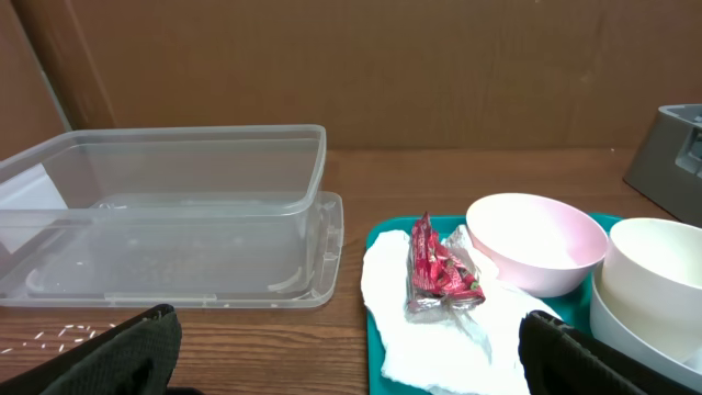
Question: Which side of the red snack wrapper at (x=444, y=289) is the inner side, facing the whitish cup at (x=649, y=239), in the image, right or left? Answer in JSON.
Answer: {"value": "right"}

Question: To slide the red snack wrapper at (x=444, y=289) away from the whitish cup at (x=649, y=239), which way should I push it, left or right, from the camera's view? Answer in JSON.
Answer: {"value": "left"}

